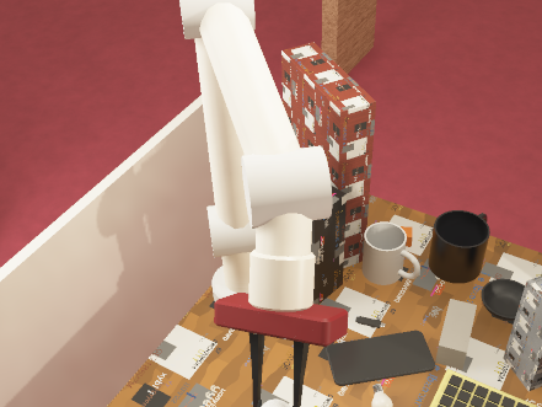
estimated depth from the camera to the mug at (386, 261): 1147 millimetres
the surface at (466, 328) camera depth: 1058 millimetres
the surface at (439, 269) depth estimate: 1181 millimetres
